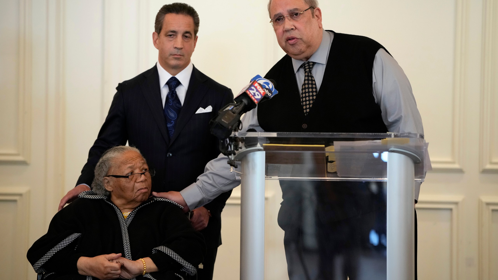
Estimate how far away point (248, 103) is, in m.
4.571
